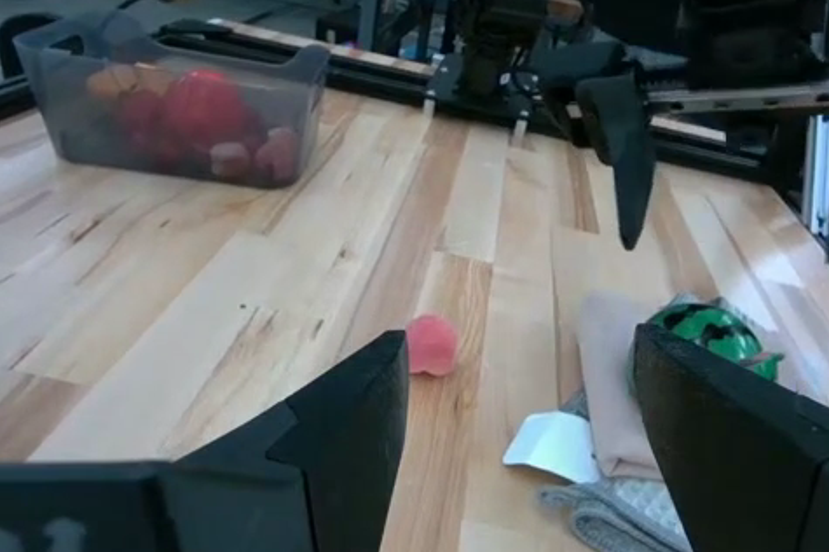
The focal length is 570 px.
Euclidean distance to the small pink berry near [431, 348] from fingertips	7 inches
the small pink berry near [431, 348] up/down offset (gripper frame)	down: 4 inches
